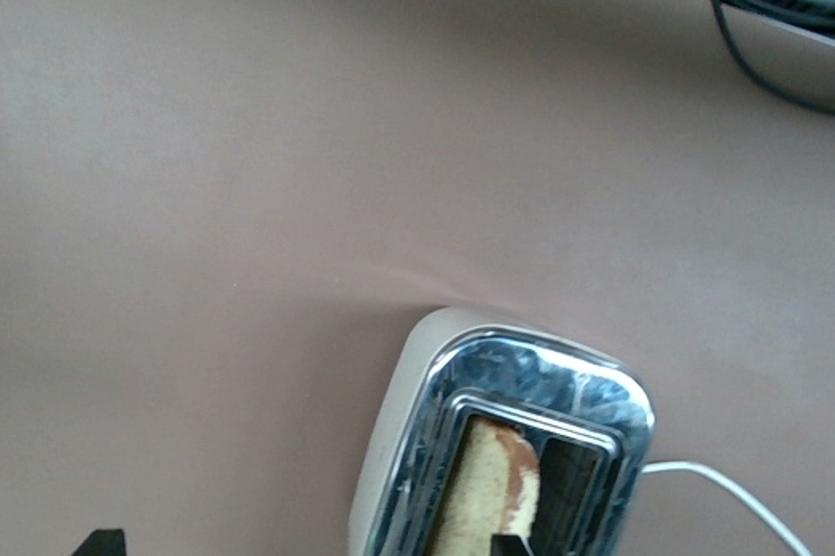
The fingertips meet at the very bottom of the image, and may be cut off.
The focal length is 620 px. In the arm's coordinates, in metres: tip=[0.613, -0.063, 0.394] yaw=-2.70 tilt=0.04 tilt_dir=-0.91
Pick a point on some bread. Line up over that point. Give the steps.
Bread: at (490, 496)
Where the gripper would land: (341, 353)
Gap right in the picture ~ 0.089 m
Gap up in the picture ~ -0.058 m
Picture right, in the arm's axes = (cos(yaw), sin(yaw)) = (cos(-2.70), sin(-2.70)) = (-0.904, -0.427)
Picture up, in the arm's axes = (-sin(yaw), cos(yaw)) = (0.427, -0.904)
Move = gap right * picture right + gap up * picture up = 0.089 * (-0.904, -0.427) + (-0.058) * (0.427, -0.904) = (-0.105, 0.014) m
Target = tip + move = (0.613, -0.063) + (-0.105, 0.014) = (0.508, -0.049) m
Length of the move = sqrt((-0.105)**2 + 0.014**2) = 0.106 m
Lined up before moving (within 0.02 m)? 0.106 >= 0.02, so no
